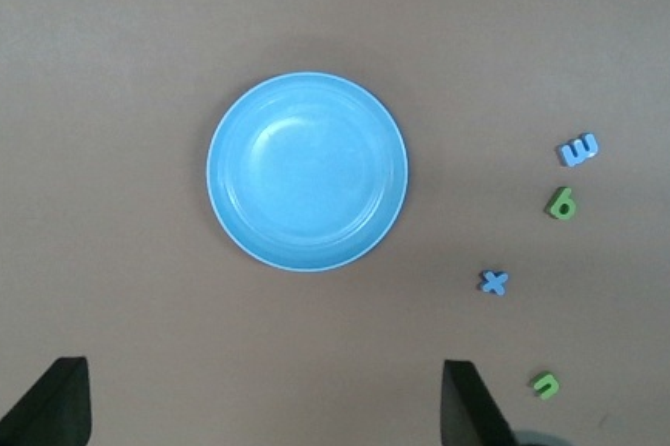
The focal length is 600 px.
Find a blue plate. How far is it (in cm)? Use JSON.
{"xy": [307, 173], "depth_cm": 61.5}
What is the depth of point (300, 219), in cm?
61.9
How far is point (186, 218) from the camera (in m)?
0.620
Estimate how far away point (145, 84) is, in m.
0.603
